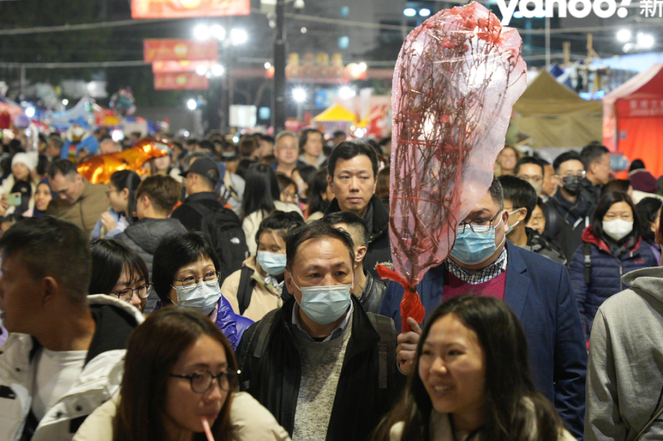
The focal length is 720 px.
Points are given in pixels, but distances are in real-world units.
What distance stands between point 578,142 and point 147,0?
33.6 ft

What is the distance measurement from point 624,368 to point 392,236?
1098mm

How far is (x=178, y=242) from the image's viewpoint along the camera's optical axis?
3.80 meters

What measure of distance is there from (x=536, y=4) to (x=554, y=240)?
2.16m

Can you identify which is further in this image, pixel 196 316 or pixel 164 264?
pixel 164 264

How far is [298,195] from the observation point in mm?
9645

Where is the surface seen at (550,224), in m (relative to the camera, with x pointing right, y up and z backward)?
(2.10, -0.04, -6.82)

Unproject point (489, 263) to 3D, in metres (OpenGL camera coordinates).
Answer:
(0.75, -0.20, -3.37)

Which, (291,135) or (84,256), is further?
(291,135)

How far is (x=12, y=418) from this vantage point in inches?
91.9

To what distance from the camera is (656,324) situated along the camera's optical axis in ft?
9.37

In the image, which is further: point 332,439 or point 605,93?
point 605,93

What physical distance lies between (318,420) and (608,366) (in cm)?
123

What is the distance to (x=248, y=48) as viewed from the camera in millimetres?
59631

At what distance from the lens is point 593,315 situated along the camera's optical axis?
5554 mm

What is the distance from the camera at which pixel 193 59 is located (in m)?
35.9

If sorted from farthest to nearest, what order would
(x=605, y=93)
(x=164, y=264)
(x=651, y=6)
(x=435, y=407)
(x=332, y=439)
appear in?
(x=605, y=93) > (x=651, y=6) > (x=164, y=264) > (x=332, y=439) > (x=435, y=407)

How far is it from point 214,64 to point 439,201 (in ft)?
120

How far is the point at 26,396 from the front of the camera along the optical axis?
7.73 ft

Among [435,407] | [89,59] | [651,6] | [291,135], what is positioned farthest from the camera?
[89,59]

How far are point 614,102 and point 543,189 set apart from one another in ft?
32.6

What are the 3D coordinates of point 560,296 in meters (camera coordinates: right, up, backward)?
(1.07, -0.35, -3.31)

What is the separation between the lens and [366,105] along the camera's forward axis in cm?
3414
